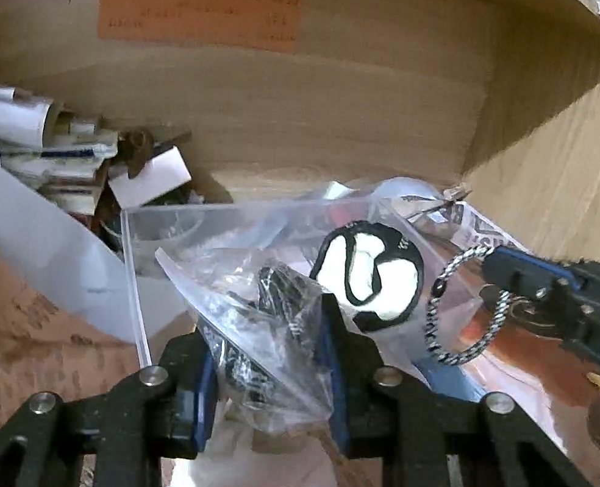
depth from camera for pixel [508, 356]
a) 8.0 cm b) 4.0 cm c) 16.1 cm d) 32.6 cm
=> d)
From this vantage point, how far off is pixel [281, 35]?
a) 21.3 cm b) 54.8 cm c) 34.1 cm
=> c)
Say the depth of pixel [50, 268].
a) 12.0 cm b) 23.5 cm c) 45.8 cm d) 6.2 cm
=> b)
Say the depth of pixel [98, 207].
a) 44.0 cm b) 20.0 cm c) 29.7 cm
=> c)
